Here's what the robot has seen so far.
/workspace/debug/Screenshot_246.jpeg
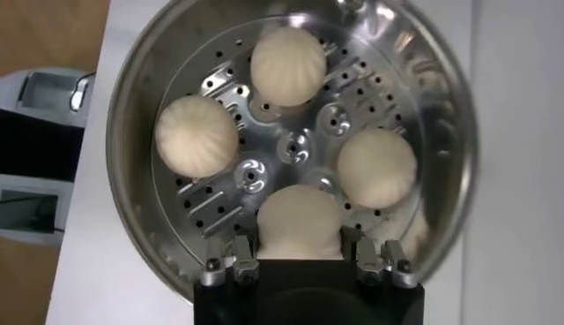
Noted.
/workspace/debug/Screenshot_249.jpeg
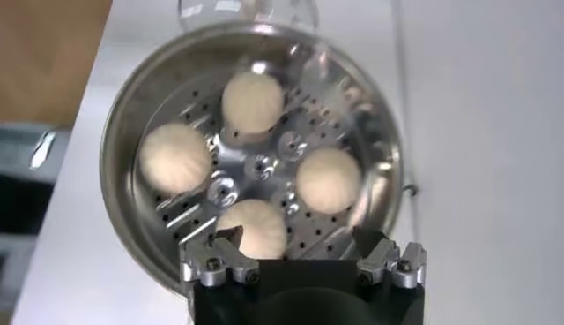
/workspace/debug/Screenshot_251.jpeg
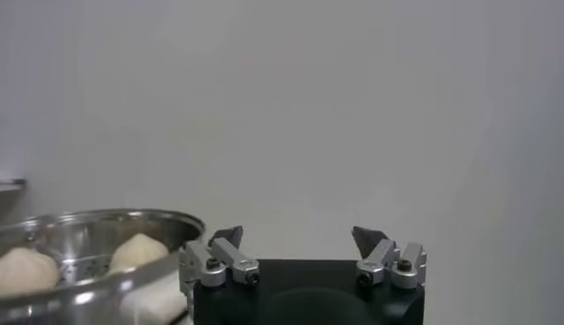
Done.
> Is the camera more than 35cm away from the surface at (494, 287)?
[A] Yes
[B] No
A
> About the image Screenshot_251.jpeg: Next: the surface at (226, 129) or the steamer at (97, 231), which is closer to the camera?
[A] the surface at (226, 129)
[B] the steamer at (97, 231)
B
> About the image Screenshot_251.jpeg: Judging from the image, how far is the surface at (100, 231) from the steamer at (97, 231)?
0.5cm
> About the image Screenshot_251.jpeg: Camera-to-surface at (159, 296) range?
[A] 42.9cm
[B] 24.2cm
B
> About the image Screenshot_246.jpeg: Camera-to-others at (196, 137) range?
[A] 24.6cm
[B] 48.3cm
A
